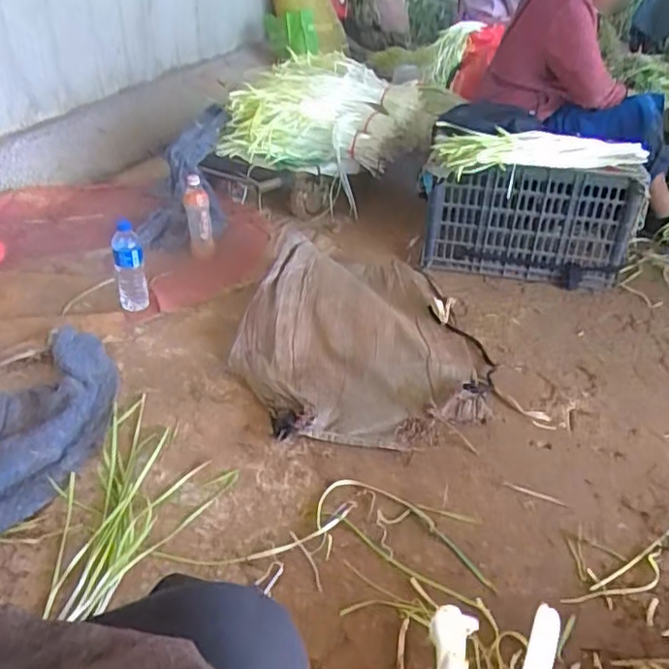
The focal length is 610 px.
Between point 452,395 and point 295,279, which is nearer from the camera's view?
point 452,395

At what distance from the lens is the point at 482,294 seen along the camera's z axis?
5.058ft

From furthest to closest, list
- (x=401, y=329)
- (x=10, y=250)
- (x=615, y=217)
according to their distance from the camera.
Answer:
1. (x=10, y=250)
2. (x=615, y=217)
3. (x=401, y=329)

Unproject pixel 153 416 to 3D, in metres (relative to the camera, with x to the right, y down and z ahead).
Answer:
(-0.336, 0.152, 1.126)

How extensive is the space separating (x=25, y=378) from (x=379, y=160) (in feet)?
3.934

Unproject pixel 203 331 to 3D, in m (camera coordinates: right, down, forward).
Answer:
(-0.293, -0.008, 1.348)

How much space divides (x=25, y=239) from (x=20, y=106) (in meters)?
0.697

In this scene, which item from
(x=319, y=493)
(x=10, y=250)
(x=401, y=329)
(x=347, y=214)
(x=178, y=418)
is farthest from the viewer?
(x=347, y=214)

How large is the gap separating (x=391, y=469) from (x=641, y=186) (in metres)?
1.043

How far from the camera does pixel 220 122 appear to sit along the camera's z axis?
1802mm

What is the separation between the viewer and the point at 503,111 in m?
1.744

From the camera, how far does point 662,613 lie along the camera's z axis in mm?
813

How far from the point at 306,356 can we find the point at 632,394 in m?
0.660

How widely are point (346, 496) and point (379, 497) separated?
53 mm

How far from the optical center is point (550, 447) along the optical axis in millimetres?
1080

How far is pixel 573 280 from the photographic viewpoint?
63.50 inches

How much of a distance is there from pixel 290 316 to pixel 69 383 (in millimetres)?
458

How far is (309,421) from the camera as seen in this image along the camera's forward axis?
106.9 cm

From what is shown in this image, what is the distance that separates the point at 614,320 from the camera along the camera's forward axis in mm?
1449

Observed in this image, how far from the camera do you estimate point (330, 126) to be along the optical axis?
5.767ft

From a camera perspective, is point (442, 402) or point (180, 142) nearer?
point (442, 402)

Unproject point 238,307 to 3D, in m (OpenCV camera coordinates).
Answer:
(-0.226, -0.062, 1.419)

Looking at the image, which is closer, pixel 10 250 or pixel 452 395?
pixel 452 395
